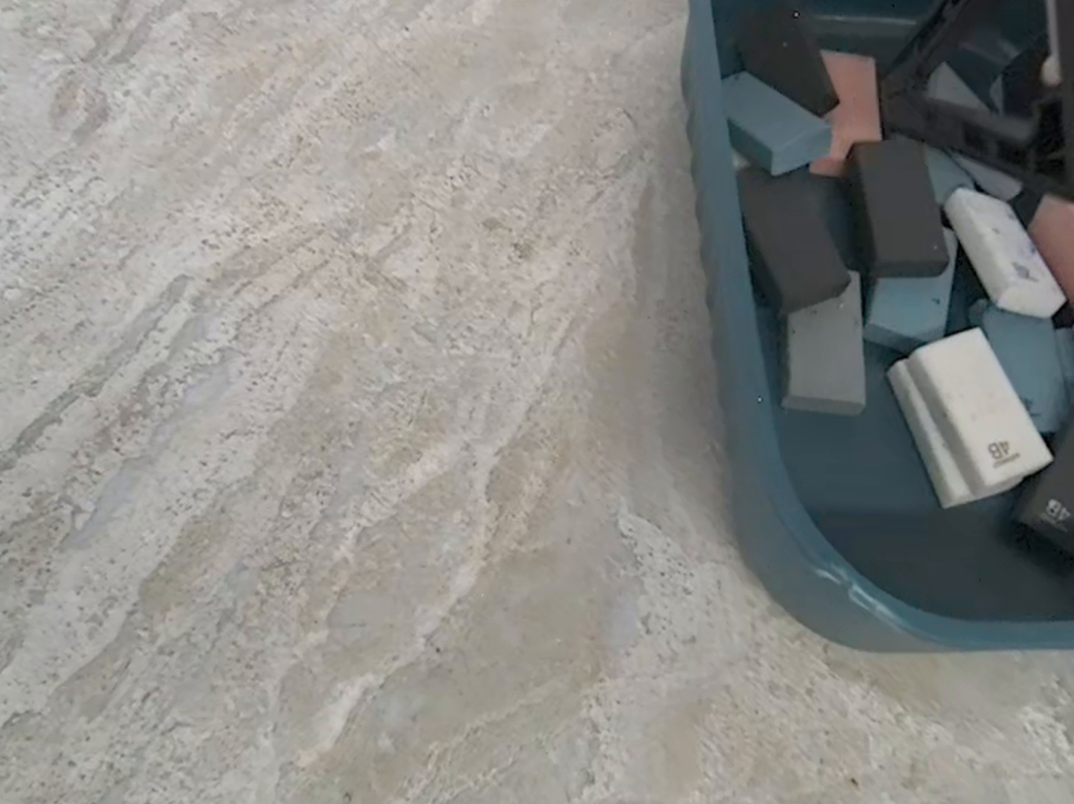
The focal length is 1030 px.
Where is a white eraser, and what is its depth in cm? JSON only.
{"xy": [1006, 261], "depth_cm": 32.4}
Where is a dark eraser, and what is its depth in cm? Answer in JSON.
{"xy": [803, 273], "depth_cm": 31.5}
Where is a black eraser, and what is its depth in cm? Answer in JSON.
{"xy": [773, 38], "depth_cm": 35.8}
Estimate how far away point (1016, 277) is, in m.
0.321
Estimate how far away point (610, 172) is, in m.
0.347
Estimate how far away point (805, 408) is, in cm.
31.7
